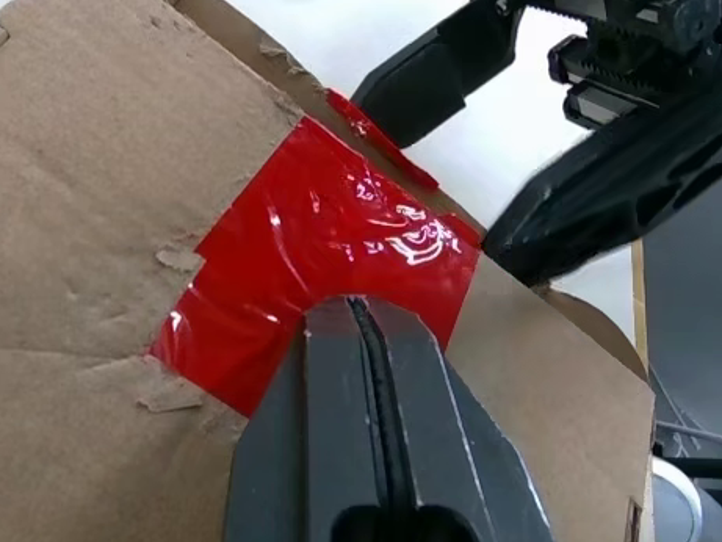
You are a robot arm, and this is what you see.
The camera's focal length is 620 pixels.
Question: Give me the direct distance from the surface at (638, 119) to the surface at (38, 520). Give it in cm. Round it.
Answer: ~14 centimetres

Question: In this image, is the surface at (104, 93) over 20 centimetres away from the camera? Return a boolean.
Answer: false

Question: How far is the surface at (91, 155) from where the picture was taken? Give it in cm. Round it.
Answer: ~10 centimetres

